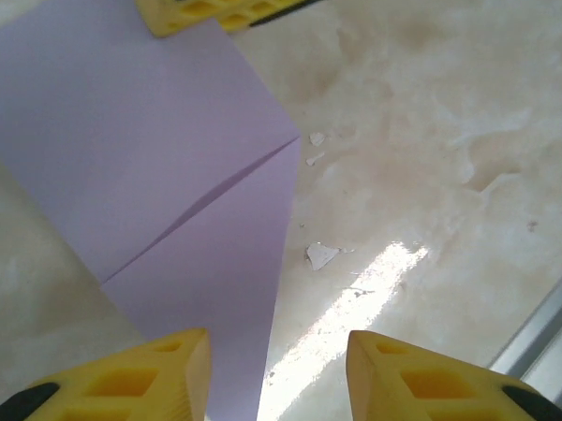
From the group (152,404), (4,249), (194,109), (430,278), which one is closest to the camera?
(152,404)

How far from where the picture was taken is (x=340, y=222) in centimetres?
18.2

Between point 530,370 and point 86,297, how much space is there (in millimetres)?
221

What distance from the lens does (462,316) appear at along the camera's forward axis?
0.188 meters

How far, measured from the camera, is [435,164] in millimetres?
194

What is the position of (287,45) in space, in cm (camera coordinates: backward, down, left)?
(-18.6, -8.4, -0.3)

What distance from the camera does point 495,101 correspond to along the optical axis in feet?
0.671

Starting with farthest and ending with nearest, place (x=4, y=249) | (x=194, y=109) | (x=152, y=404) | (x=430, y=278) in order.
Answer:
(x=430, y=278) → (x=4, y=249) → (x=194, y=109) → (x=152, y=404)

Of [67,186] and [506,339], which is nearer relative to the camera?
[67,186]

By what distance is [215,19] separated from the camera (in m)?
0.128

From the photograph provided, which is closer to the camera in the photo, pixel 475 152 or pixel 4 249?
pixel 4 249

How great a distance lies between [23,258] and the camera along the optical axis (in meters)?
0.155

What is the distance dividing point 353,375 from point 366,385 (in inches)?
0.48

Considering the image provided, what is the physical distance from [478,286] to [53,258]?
8.05 inches

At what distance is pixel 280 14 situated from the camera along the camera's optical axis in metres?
0.134

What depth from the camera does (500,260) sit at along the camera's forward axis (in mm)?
195

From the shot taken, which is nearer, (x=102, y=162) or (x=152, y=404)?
(x=152, y=404)

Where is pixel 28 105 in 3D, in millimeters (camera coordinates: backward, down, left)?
(-142, -41, 99)

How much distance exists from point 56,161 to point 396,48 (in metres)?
0.173

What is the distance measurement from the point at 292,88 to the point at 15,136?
4.82 inches

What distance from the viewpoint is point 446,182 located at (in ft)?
0.637

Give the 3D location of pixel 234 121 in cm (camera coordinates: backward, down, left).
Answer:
(-13.2, -3.2, 1.7)

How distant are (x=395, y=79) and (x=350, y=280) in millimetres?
107
